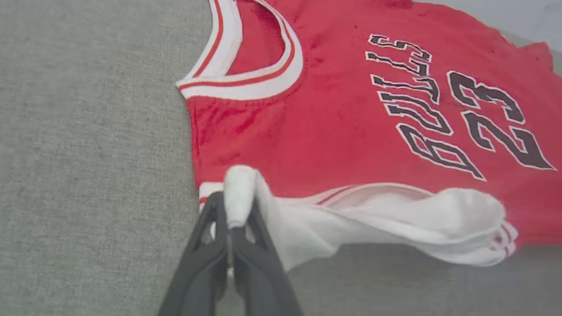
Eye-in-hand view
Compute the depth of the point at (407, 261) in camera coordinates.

0.197 metres

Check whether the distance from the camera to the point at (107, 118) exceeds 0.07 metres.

yes

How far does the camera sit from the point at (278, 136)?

0.209 metres

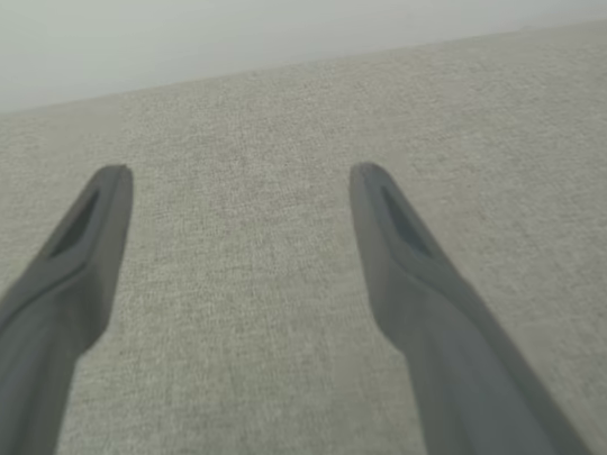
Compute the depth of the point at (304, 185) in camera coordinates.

0.242 metres

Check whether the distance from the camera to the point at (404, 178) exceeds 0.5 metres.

no

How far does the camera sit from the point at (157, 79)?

0.530 metres

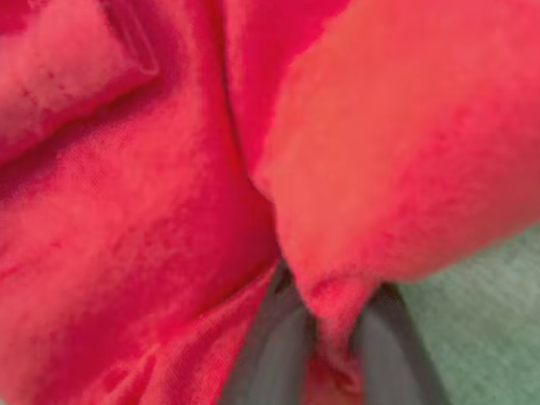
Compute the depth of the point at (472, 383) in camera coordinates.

0.085 metres

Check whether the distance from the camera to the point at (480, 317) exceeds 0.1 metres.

no

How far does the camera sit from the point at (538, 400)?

0.079 metres

